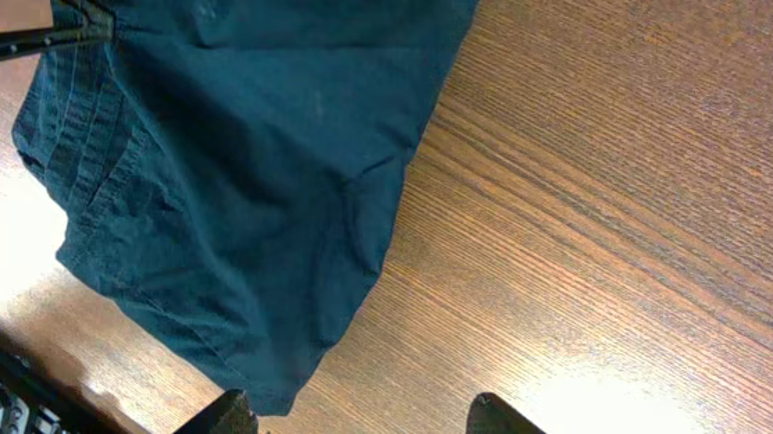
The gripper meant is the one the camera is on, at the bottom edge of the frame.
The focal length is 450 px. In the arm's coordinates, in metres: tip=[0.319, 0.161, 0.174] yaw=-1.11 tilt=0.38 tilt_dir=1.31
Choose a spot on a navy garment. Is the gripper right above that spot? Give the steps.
Navy garment: at (218, 131)
Going straight down, the gripper lands at: (450, 255)
Offset right in the picture ≈ -0.137 m
Offset up in the picture ≈ 0.072 m
Picture right, in the arm's axes = (cos(yaw), sin(yaw)) = (cos(-1.11), sin(-1.11)) = (0.445, -0.896)
Picture up, in the arm's axes = (-sin(yaw), cos(yaw)) = (0.896, 0.445)
Move = offset right × picture right + offset up × picture up = -0.137 × (0.445, -0.896) + 0.072 × (0.896, 0.445) = (0.004, 0.155) m
Target = tip + move = (0.319, 0.161) + (0.004, 0.155) = (0.323, 0.316) m
Length of the move = √(0.004² + 0.155²) = 0.155 m
Lined up (within 0.02 m)? 0.155 ≥ 0.02, so no
